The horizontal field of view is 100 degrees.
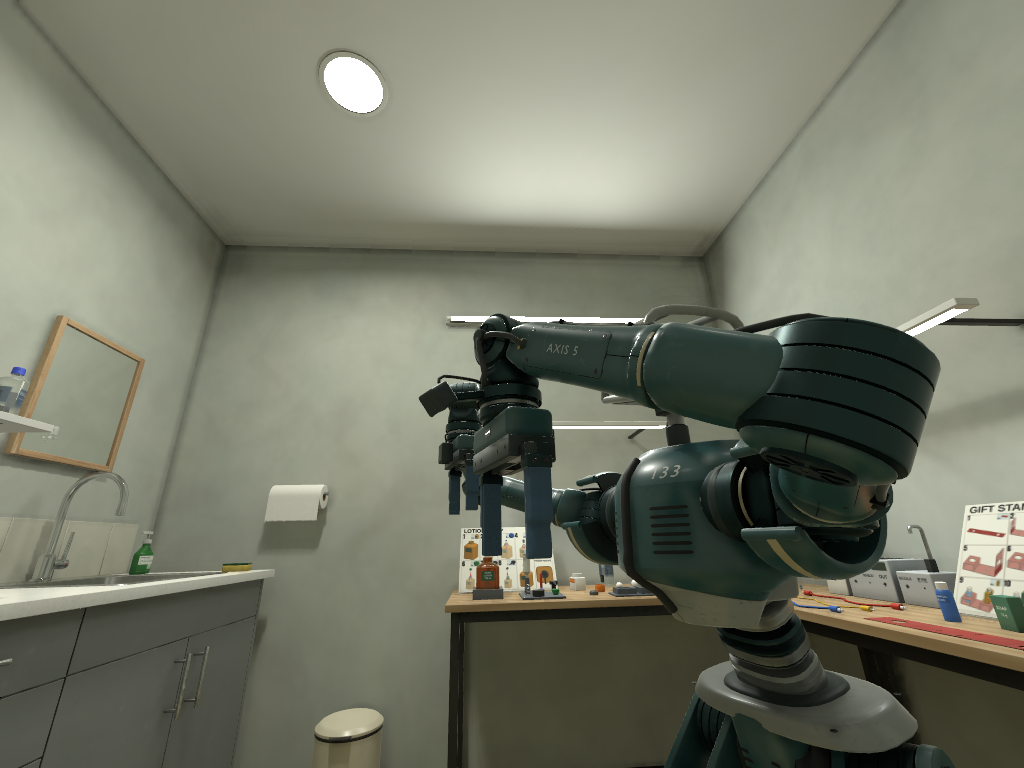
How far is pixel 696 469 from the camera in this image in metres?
0.61

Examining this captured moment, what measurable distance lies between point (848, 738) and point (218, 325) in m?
2.85

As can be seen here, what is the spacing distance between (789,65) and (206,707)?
3.17 metres

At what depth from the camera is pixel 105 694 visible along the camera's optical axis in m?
1.07

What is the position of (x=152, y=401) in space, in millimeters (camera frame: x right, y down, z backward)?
(-1669, 81, -1981)

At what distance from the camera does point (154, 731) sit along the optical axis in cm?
123.5

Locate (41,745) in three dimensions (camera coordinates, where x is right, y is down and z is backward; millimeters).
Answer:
(-1012, 777, -917)

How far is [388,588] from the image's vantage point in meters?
1.97

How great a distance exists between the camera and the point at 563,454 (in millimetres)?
2240

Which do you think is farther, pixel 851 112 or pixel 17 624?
pixel 851 112

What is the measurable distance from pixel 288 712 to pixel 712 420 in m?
2.27

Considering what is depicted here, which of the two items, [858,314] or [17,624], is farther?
[858,314]

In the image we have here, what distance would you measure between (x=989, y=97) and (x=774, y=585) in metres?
1.59

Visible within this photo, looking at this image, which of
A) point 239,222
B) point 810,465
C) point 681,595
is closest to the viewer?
point 810,465

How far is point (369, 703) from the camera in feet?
5.94

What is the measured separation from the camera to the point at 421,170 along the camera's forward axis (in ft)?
6.79

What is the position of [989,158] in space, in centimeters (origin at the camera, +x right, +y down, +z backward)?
(134.0, -63.3, -119.7)

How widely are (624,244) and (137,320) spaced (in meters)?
2.53

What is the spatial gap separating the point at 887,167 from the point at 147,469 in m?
3.23

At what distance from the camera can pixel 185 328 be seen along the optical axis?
2.20m

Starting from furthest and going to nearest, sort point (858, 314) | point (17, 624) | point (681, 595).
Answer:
point (858, 314), point (17, 624), point (681, 595)

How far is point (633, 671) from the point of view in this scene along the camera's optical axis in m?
1.92
